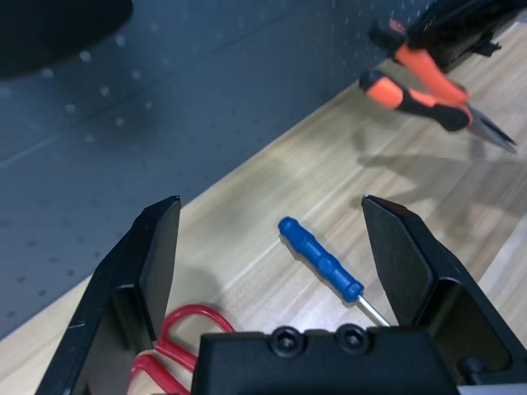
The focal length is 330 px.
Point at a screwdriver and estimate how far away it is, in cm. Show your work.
Position in the image: (302, 242)
Edges: (328, 280), (342, 266)
Size in the image = √((342 − 328)² + (280 − 266)²) = 20 px
Actual size ≈ 1.5 cm
Distance from the camera = focal length × actual size / size in the image = 330 × 1.5 / 20 = 24.8 cm
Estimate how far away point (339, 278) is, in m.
0.242
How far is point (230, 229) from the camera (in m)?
0.305
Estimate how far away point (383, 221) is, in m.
0.109
